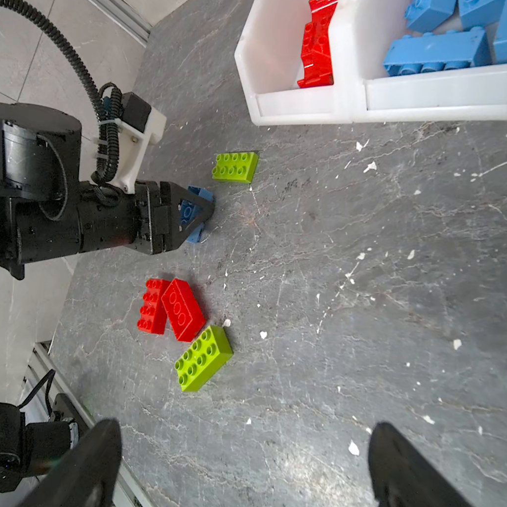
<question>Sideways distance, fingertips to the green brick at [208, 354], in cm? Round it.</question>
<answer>Something like 3 cm left.</answer>
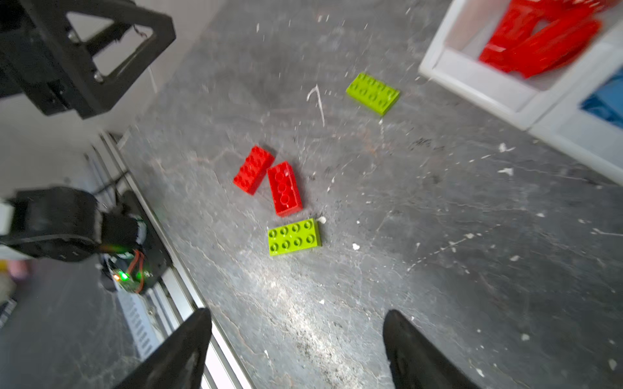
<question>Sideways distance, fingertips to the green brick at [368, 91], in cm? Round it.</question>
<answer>Something like 10 cm right.</answer>
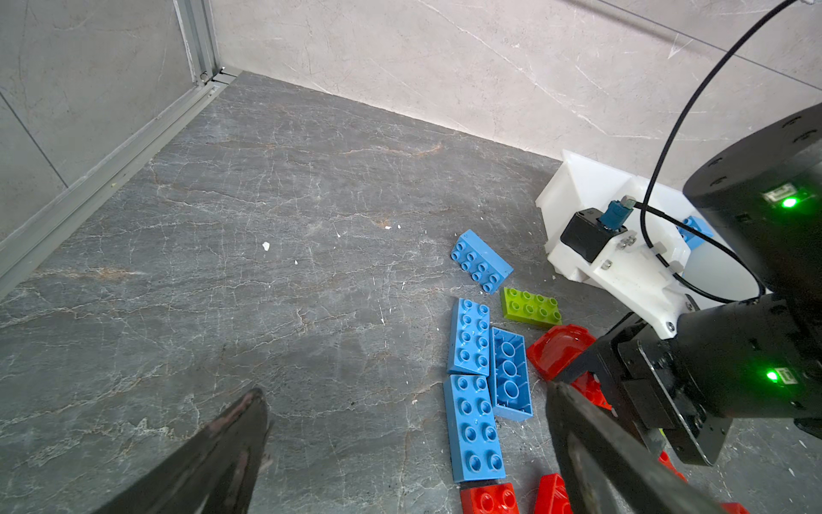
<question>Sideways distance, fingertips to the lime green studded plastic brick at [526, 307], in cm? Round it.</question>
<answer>Something like 13 cm right.</answer>
